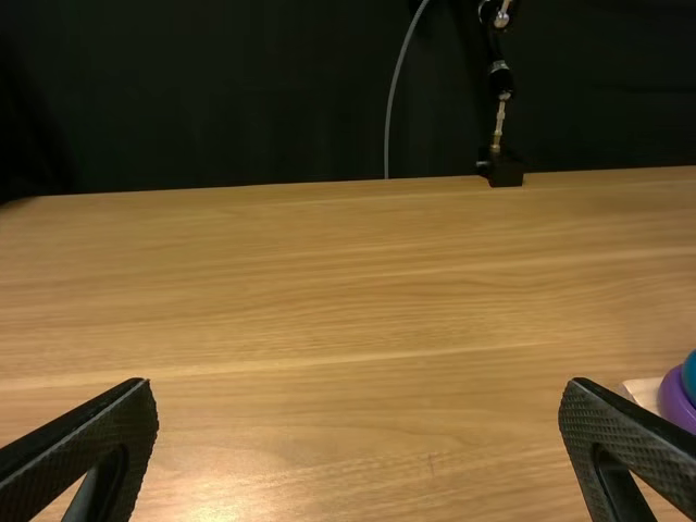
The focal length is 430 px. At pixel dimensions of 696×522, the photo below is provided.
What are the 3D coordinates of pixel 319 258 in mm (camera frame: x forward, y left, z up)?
(434, 33, 1)

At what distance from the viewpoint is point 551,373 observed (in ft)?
0.98

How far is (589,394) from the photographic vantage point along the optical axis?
0.07 metres

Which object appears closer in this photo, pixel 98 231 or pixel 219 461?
pixel 219 461

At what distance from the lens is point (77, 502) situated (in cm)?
6.2

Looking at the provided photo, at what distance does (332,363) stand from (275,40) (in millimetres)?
483

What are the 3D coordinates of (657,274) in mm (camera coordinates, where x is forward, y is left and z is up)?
(401, -291, -15)

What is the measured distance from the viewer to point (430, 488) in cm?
22.9

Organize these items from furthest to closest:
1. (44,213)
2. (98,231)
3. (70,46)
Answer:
(70,46) > (44,213) > (98,231)

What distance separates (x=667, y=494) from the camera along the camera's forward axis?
0.06m

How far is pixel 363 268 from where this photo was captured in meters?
0.42

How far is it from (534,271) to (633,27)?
481 mm

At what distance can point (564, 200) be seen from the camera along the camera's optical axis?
21.57 inches

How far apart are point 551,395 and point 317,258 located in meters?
0.24

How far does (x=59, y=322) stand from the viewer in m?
0.35

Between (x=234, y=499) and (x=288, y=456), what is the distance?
36mm

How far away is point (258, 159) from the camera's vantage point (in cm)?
67.3

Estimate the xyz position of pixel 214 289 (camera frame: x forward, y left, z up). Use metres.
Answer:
(0.390, 0.125, -0.028)

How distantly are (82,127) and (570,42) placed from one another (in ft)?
2.43

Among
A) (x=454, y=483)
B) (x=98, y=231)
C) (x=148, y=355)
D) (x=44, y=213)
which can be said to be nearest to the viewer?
(x=454, y=483)

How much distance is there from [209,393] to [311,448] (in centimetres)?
8.4

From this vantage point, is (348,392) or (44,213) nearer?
(348,392)

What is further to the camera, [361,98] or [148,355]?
[361,98]
